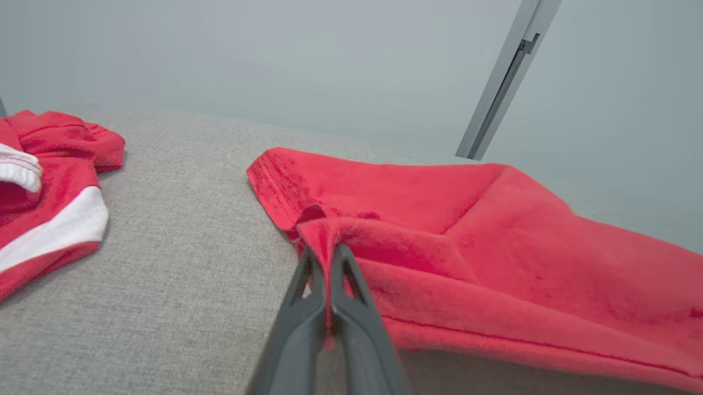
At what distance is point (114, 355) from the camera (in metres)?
0.14

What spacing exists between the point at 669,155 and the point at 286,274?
37.56 inches

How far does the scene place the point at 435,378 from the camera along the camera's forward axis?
0.16 m

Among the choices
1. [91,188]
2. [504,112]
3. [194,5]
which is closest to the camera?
[91,188]

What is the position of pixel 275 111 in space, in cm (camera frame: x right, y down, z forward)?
(-15.1, -17.1, 67.6)

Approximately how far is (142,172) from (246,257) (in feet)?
0.42

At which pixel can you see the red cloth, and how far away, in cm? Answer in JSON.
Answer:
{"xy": [511, 257], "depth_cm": 20.8}

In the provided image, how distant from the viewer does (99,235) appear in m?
0.18

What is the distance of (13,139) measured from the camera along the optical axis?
7.69 inches

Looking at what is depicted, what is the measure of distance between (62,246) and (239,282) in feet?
0.30

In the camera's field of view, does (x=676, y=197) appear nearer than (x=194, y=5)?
No

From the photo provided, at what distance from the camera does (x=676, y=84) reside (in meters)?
0.68

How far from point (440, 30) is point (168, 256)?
60.0cm

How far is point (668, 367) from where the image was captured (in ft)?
0.52

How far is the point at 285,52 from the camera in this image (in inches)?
24.49

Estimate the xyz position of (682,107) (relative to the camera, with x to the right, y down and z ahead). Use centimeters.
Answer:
(68.3, -18.6, 71.0)

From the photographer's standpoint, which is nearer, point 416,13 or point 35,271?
point 35,271

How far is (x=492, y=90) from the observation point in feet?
2.24
